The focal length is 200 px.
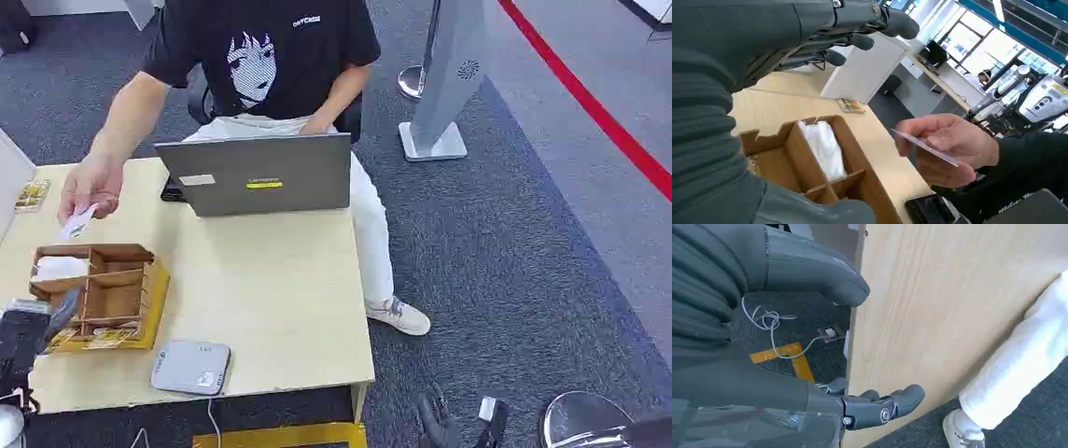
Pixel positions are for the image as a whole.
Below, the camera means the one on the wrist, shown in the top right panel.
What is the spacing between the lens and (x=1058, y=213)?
270 mm
